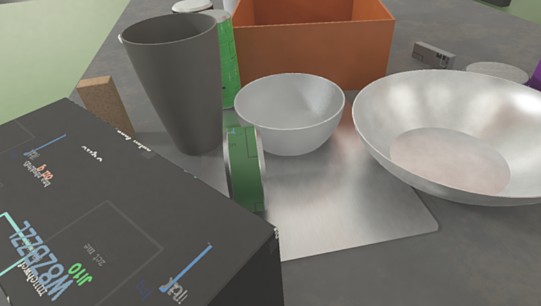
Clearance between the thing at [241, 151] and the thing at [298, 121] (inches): 0.6
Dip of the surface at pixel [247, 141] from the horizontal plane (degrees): 14
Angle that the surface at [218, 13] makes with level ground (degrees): 0
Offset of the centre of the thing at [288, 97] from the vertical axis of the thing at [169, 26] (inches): 4.9
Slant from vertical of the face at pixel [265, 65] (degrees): 0
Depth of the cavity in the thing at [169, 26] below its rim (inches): 5.8
